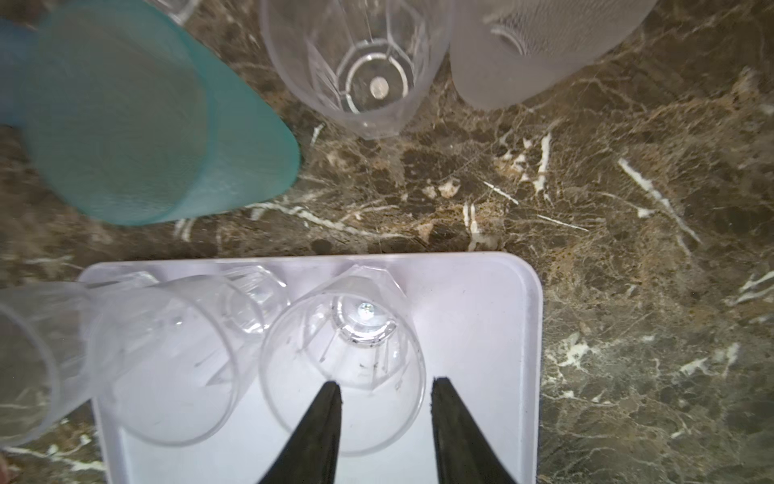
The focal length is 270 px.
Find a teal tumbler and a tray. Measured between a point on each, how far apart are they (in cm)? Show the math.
Teal tumbler: at (173, 165), depth ≈ 10.6 cm
Tray: at (474, 295), depth ≈ 21.5 cm
Difference in the image plane ≈ 16.7 cm
Depth difference = 21.5 − 10.6 = 10.9 cm
Distance = √(difference in the image plane² + depth difference²) = √(16.7² + 10.9²) = 19.9 cm
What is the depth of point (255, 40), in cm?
20.6
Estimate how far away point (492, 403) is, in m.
0.23
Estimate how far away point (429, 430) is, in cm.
23.3
